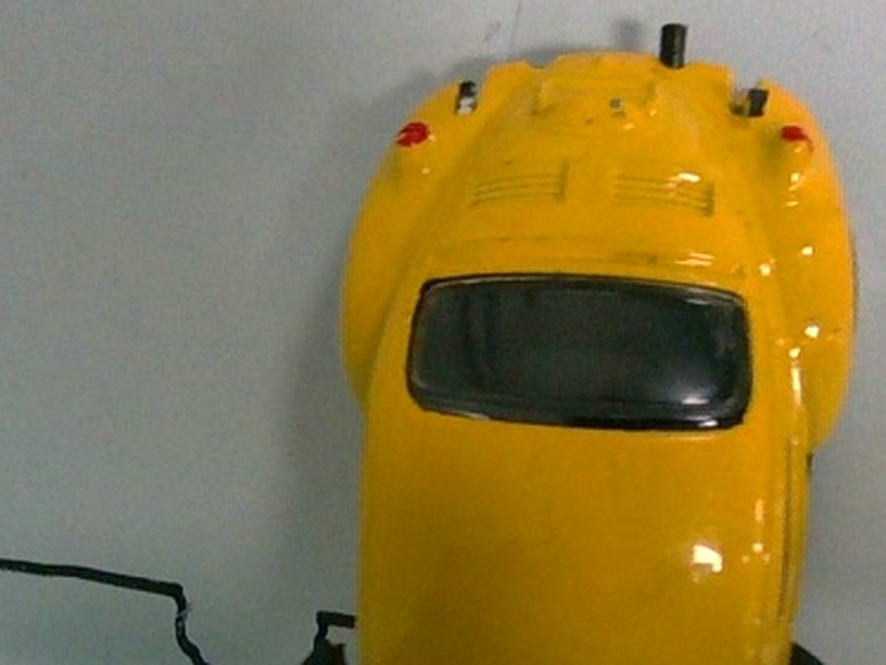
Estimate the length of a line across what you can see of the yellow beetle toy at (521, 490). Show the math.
Real span: about 3.7 cm
Edge pixels: (361, 472), (804, 522)
Apparent span = sqrt((804 - 361)^2 + (522 - 472)^2) = 446 px
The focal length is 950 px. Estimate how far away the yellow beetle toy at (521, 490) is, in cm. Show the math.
Depth = focal length * real span / apparent span = 950 * 3.7 / 446 = 7.9 cm
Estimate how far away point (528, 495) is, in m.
0.075
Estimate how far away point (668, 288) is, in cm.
7.5
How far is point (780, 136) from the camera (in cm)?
8.1
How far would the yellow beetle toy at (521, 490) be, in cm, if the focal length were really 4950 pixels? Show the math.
Depth = focal length * real span / apparent span = 4950 * 3.7 / 446 = 41.1 cm
